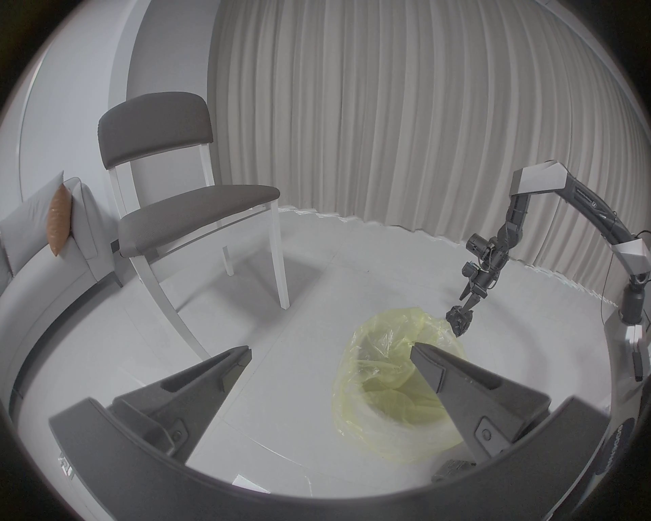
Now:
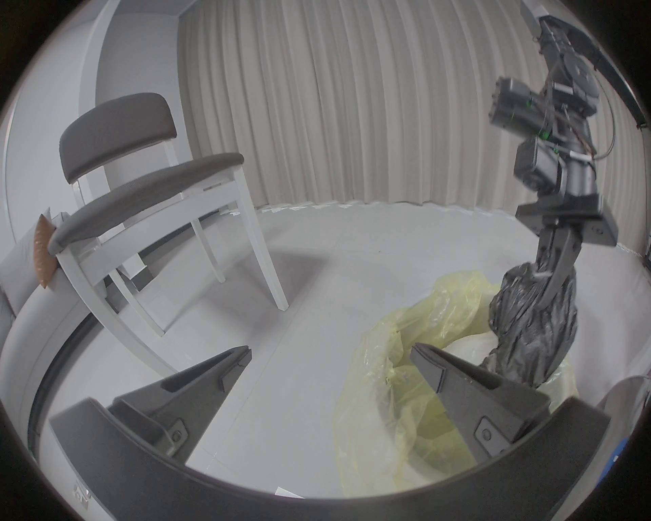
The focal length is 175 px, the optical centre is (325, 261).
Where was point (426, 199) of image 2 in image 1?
[418, 227]
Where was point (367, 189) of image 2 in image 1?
[367, 209]
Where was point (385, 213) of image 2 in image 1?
[379, 234]
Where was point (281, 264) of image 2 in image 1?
[284, 268]
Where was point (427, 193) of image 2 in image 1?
[420, 222]
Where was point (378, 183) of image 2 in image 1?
[379, 205]
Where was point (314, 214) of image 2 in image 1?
[316, 223]
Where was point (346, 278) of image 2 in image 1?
[337, 290]
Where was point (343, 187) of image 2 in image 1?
[346, 202]
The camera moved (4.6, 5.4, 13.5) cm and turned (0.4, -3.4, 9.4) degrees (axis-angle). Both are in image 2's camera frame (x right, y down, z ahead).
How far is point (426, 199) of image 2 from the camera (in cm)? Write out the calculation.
In image 1: (418, 227)
Lens distortion: too large to triangulate
Depth by eye ≈ 111.8 cm
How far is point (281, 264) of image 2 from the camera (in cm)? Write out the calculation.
In image 1: (284, 268)
Lens distortion: small
Corrected for the turn = (284, 268) rotated by (-0.4, 3.4, -9.4) degrees = (297, 275)
Disparity in x = 297 − 281 = 16 px
Pixels from centre = 297 − 325 = -28 px
Depth = (focal length × move right − pixels from centre × move ahead) / disparity = (175 × 4.6 − (-28) × 13.5) / 16 = (805 − (-378)) / 16 = 1183 / 16 = 73.9 cm
